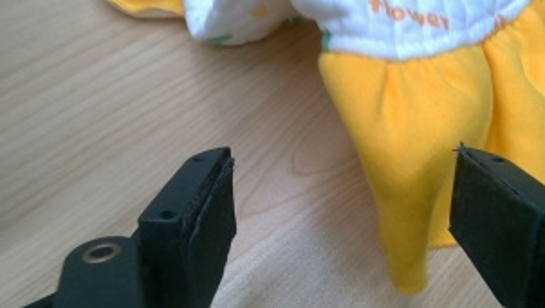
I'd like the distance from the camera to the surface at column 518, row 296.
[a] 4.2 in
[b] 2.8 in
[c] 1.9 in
b
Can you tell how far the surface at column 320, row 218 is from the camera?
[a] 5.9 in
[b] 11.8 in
a
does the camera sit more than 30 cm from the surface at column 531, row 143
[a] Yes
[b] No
b
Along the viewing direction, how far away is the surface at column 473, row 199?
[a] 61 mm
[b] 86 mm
b
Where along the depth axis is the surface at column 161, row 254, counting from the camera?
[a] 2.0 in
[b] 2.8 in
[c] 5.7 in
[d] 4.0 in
b
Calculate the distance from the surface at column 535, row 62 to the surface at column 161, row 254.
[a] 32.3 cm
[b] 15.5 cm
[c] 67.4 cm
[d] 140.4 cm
b
